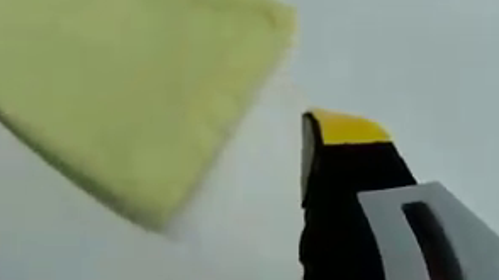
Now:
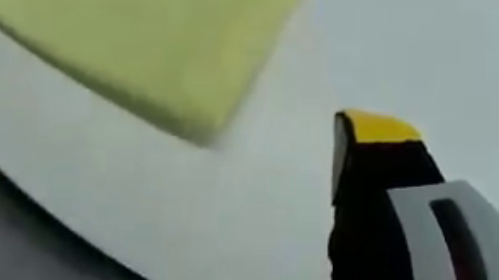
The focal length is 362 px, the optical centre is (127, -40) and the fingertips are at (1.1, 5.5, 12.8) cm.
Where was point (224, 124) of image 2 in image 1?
[183, 207]
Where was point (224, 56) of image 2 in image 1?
[187, 127]
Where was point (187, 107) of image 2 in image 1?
[140, 186]
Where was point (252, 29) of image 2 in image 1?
[221, 95]
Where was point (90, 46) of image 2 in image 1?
[39, 103]
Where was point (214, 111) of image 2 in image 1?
[169, 191]
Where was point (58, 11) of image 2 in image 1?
[9, 56]
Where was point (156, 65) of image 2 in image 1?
[109, 132]
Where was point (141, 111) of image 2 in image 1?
[89, 186]
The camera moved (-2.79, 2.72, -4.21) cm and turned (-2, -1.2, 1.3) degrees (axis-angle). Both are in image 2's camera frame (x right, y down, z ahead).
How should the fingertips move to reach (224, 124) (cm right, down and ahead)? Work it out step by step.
Match in image 1: (183, 207)
Lens distortion: too large to triangulate
Depth by eye: about 22.2 cm
Right of the camera: about 6.6 cm
Down from the camera: about 11.2 cm
Offset = (right, down, depth) - fingertips = (6.6, 11.2, 22.2) - (1.1, 5.5, 12.8) = (5.5, 5.7, 9.4) cm
Is that point where the fingertips would close? no
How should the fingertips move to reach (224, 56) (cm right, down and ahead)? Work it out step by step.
Match in image 1: (187, 127)
Lens distortion: too large to triangulate
Depth by eye: about 25.8 cm
Right of the camera: about 7.3 cm
Down from the camera: about 7.3 cm
Offset = (right, down, depth) - fingertips = (7.3, 7.3, 25.8) - (1.1, 5.5, 12.8) = (6.2, 1.8, 13.0) cm
Is that point where the fingertips would close? no
